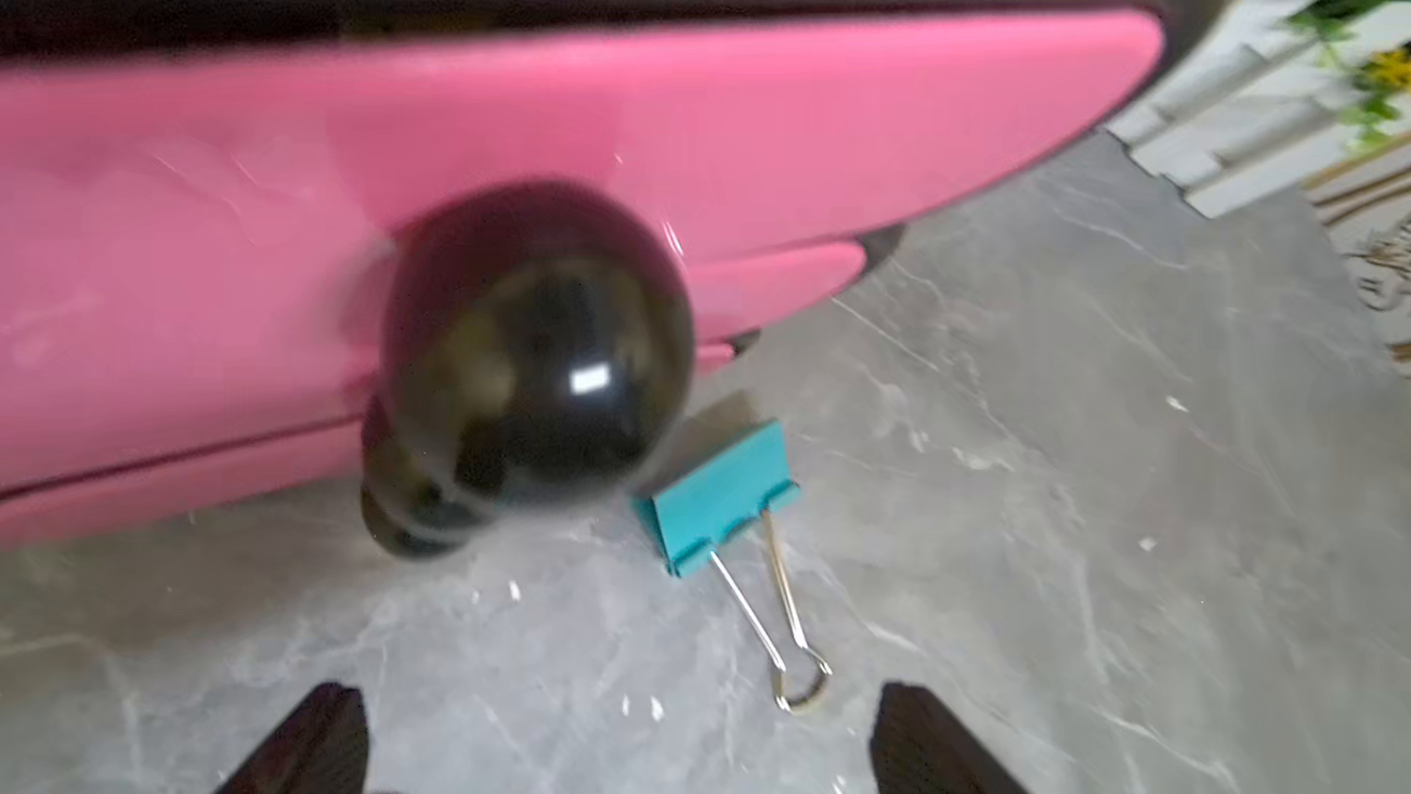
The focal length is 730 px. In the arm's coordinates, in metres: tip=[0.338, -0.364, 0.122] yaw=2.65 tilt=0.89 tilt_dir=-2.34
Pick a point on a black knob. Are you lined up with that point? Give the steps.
Black knob: pixel (541, 346)
Going straight down, the gripper lands at: (469, 668)
Offset right in the picture ≈ -0.021 m, after correcting for the viewing angle (in raw pixels, the point is right of the landing spot)
Offset up in the picture ≈ 0.032 m
Picture right, in the arm's axes = (cos(yaw), sin(yaw)) = (cos(2.65), sin(2.65)) = (-0.882, 0.472)
Picture up, in the arm's axes = (-sin(yaw), cos(yaw)) = (-0.472, -0.882)
Move = offset right * picture right + offset up * picture up = -0.021 * (-0.882, 0.472) + 0.032 * (-0.472, -0.882) = (0.003, -0.038) m
Target = tip + move = (0.338, -0.364) + (0.003, -0.038) = (0.341, -0.402) m
Distance to move = sqrt(0.003^2 + (-0.038)^2) = 0.038 m
Lined up (within 0.02 m)? 0.038 >= 0.02, so no
